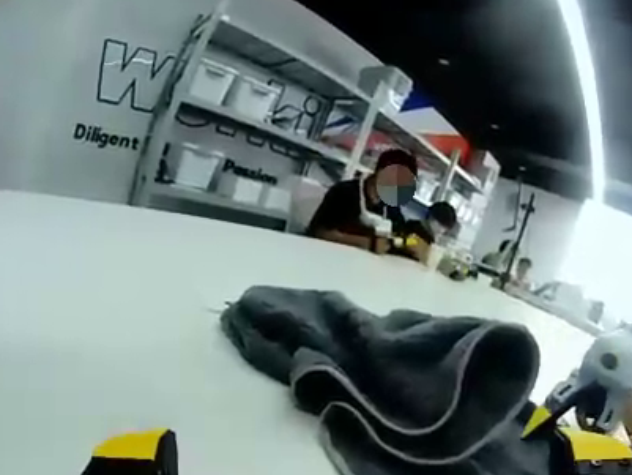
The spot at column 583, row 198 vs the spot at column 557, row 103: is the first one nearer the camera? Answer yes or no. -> No
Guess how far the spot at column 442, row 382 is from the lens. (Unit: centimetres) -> Estimated at 21 cm.
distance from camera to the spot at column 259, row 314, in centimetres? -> I'd estimate 30 cm.
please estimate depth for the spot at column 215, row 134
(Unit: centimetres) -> Around 257 cm.
